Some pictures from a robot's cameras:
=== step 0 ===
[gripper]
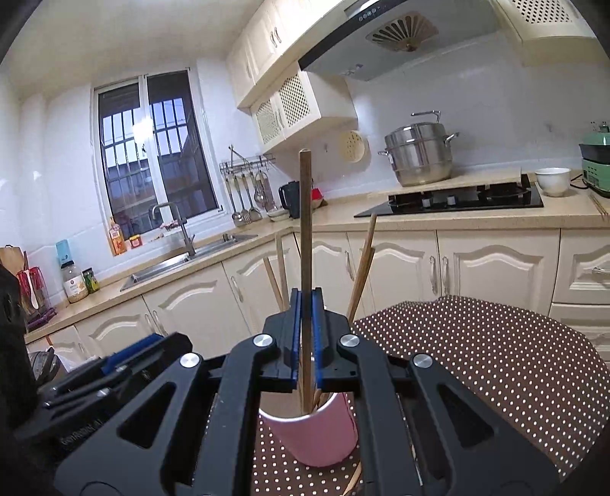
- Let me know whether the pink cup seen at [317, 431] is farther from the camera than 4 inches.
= yep
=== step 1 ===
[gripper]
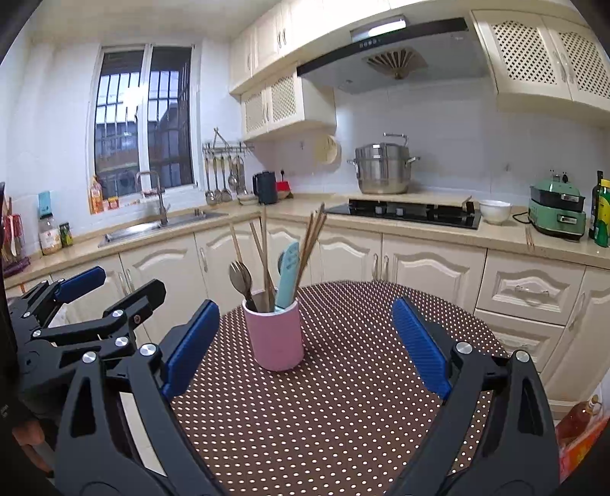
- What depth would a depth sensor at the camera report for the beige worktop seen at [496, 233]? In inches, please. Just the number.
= 24
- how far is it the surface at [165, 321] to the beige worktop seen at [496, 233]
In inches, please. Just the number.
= 61
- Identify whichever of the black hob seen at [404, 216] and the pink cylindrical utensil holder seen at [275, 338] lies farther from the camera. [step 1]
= black hob
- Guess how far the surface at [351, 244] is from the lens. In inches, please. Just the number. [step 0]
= 38
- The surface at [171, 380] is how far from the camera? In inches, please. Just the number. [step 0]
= 2
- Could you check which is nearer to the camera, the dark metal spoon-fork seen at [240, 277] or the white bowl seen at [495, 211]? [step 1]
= dark metal spoon-fork
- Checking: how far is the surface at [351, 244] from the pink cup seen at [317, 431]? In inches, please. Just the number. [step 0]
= 34
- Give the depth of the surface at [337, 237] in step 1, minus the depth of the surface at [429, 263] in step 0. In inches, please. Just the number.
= 13
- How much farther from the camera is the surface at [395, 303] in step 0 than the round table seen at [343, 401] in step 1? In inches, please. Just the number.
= 25
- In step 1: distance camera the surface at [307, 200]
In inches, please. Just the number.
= 66
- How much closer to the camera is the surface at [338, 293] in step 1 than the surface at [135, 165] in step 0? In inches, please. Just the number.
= 31
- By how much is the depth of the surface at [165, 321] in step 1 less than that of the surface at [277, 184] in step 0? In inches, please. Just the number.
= 33
